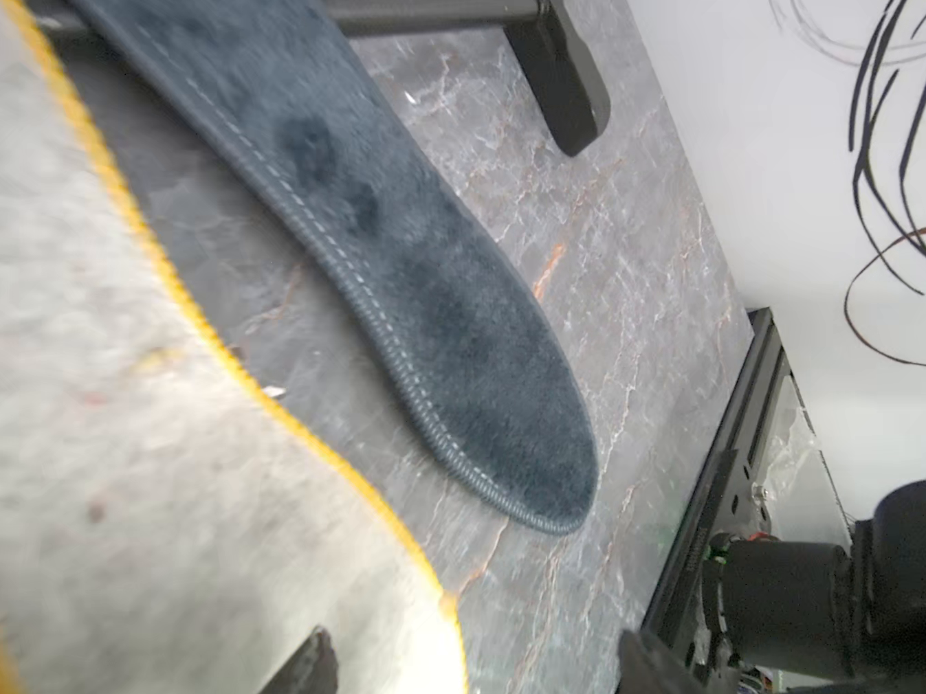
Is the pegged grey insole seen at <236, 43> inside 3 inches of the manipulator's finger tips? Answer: No.
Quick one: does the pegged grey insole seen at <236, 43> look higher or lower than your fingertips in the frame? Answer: Higher.
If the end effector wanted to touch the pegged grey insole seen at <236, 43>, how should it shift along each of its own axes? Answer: 2.4 inches left, 4.3 inches up, 3.0 inches forward.
